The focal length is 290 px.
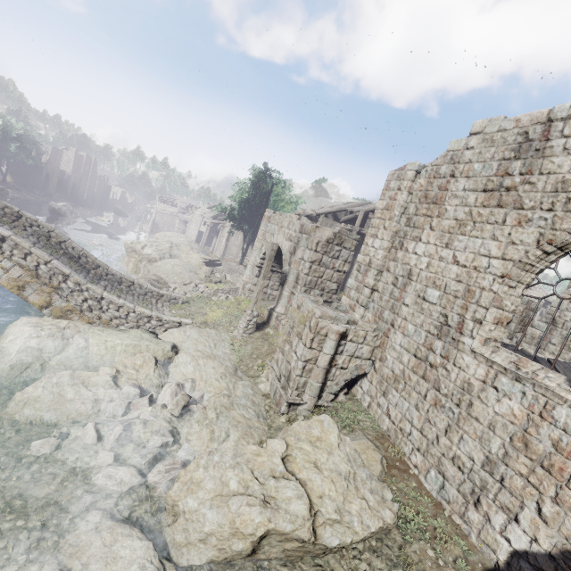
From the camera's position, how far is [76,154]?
2793 inches

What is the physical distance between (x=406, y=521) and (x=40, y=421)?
9.85m

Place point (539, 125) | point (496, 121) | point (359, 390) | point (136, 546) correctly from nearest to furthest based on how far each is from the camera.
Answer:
point (136, 546), point (539, 125), point (496, 121), point (359, 390)

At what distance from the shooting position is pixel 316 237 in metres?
14.4

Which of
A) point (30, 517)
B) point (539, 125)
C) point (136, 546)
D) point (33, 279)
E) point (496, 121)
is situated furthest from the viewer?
point (33, 279)

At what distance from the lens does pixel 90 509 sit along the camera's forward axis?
6.05m

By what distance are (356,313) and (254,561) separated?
298 inches

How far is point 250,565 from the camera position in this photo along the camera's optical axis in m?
5.46

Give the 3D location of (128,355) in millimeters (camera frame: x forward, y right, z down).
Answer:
(10953, -6041, 2687)

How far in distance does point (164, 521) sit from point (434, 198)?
11.1 meters

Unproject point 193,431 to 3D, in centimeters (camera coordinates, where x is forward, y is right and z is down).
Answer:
(813, -263, 416)

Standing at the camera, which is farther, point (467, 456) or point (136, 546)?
point (467, 456)

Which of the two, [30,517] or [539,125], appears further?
[539,125]

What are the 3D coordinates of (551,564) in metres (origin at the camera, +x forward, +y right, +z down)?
(5.07, 4.73, 4.95)

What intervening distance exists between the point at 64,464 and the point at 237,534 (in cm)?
496

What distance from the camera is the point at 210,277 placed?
2452 cm

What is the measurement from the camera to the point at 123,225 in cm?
7250

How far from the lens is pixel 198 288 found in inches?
832

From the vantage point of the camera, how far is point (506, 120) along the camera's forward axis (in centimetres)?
772

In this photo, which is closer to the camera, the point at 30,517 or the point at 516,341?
the point at 30,517

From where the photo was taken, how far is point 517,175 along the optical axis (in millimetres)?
7121

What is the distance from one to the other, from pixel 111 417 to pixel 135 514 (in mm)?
3157

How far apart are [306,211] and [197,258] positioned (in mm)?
12419
